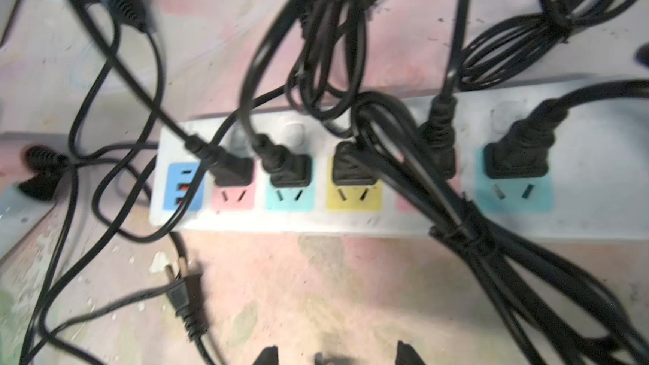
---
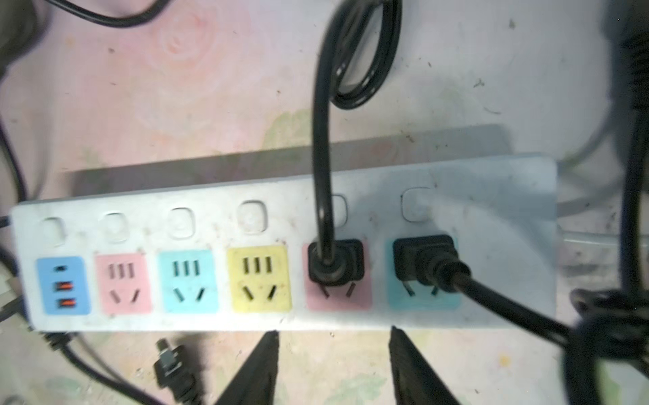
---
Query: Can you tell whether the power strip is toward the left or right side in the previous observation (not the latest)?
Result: right
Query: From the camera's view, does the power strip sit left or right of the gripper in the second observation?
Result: left
